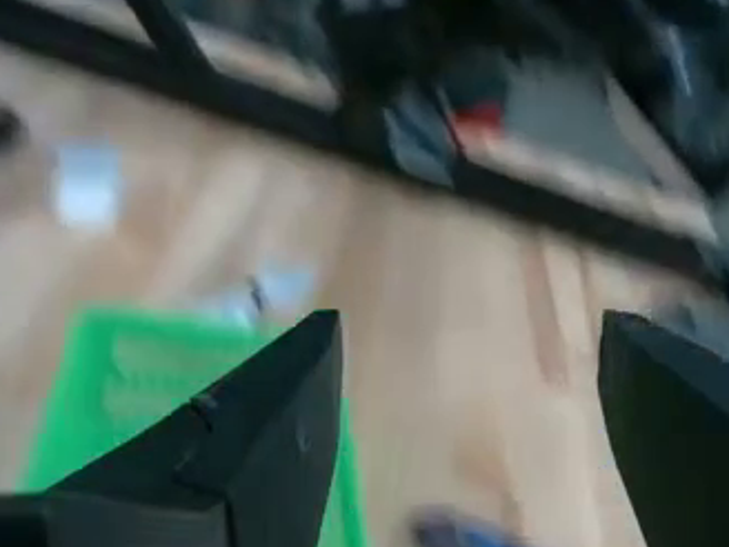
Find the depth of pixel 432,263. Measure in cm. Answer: 52.6 centimeters
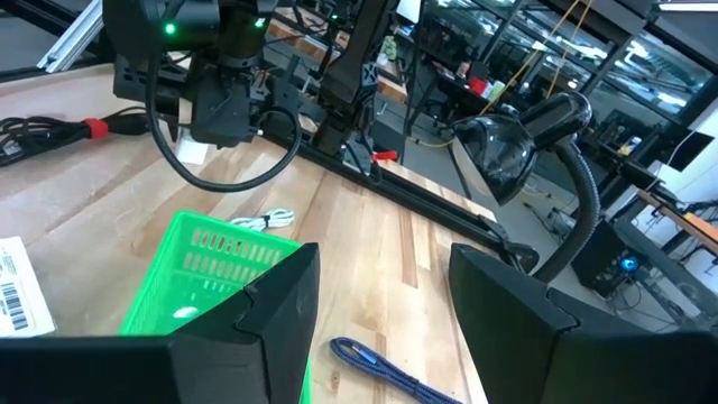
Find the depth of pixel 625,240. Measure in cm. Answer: 289.4 centimeters
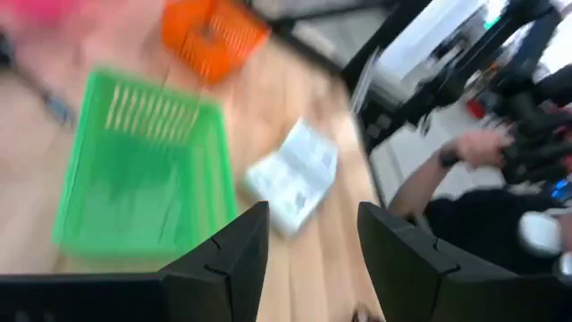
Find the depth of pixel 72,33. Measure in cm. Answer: 30.5 centimeters
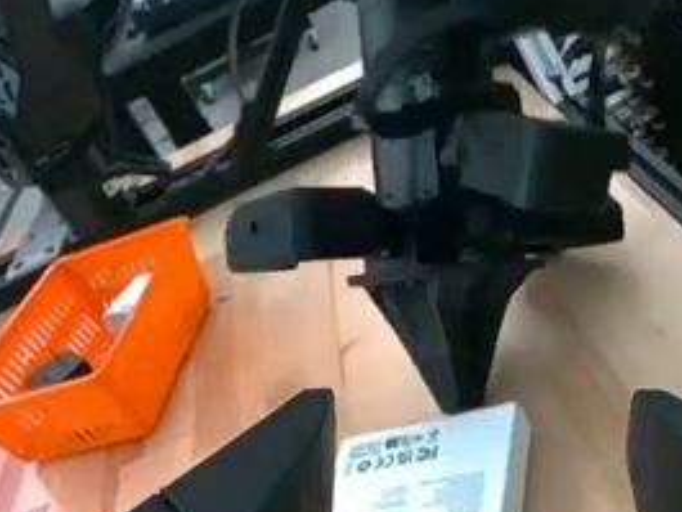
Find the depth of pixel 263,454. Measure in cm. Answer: 8.3 centimeters
